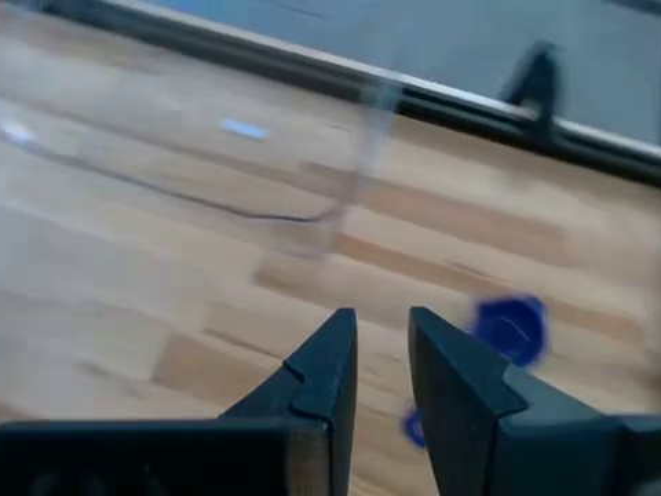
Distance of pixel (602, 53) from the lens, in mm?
419

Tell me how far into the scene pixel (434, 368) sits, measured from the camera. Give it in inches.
3.3

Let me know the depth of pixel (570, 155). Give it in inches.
15.0

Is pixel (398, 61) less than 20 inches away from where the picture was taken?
Yes

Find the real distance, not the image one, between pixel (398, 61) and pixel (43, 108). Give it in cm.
32.1

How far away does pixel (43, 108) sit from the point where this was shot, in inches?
15.7

